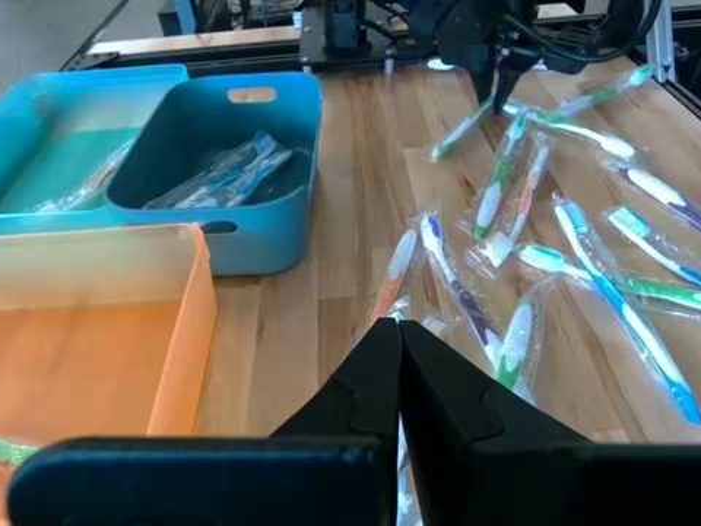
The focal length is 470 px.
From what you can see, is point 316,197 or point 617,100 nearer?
point 316,197

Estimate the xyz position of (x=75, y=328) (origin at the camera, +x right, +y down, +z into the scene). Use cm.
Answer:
(-20.3, 4.8, 34.7)

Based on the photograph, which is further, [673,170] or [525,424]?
[673,170]

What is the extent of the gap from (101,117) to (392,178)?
14.19 inches

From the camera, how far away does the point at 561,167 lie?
0.443 meters

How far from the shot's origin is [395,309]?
337mm

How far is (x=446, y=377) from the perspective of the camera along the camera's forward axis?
0.075 metres

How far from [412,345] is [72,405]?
29.6cm

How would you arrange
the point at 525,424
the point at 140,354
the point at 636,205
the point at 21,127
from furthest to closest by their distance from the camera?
the point at 21,127 → the point at 636,205 → the point at 140,354 → the point at 525,424

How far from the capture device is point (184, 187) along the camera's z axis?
38.7 cm

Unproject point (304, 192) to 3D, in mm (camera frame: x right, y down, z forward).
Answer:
(-32, -49, 332)

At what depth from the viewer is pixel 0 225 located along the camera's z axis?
1.130 ft

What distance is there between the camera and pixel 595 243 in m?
0.362

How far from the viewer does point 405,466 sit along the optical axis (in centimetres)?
24.8

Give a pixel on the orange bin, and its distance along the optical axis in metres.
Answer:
(46,345), 0.338 metres

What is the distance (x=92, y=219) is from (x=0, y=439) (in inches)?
5.88

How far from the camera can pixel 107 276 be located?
13.61 inches

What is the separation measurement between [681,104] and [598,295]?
0.328 meters
